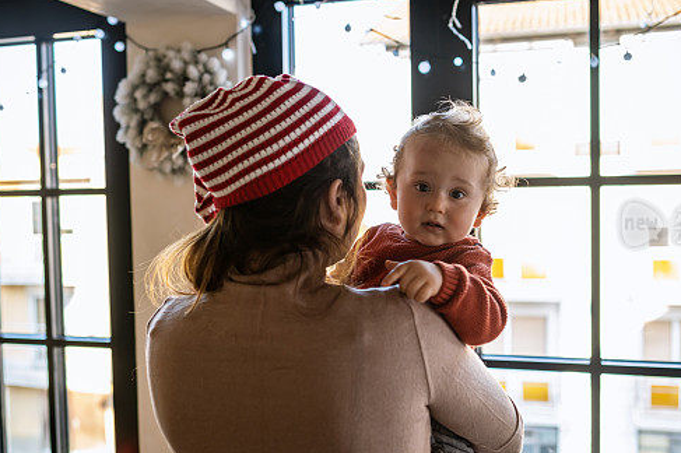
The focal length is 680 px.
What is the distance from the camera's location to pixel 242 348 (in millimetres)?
815

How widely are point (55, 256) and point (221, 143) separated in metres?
1.77

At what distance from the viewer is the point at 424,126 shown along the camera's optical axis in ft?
4.31

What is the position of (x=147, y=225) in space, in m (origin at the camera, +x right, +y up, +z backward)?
(-0.59, 0.00, -2.12)

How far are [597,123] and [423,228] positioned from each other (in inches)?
33.0

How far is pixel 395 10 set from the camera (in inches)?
78.0

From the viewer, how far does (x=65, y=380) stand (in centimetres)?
243

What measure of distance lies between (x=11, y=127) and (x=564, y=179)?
74.1 inches

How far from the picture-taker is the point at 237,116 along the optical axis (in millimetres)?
852

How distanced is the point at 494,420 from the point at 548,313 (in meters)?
1.09

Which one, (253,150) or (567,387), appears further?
(567,387)

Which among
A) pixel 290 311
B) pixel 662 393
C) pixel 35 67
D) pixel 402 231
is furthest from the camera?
pixel 35 67

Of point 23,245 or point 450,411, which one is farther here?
point 23,245

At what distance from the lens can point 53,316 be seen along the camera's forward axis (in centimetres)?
240

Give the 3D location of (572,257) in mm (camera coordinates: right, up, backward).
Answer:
(657, -89, -1891)

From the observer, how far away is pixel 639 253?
1823 millimetres

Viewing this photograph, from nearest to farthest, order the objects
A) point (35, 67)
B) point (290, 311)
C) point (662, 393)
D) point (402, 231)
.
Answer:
point (290, 311)
point (402, 231)
point (662, 393)
point (35, 67)

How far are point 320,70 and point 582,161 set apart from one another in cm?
82

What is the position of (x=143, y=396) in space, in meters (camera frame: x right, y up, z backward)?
(-0.62, -0.53, -2.17)

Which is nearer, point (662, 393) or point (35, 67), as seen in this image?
point (662, 393)

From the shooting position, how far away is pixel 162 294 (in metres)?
1.23

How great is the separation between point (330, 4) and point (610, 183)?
3.19ft

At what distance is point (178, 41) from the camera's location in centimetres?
206
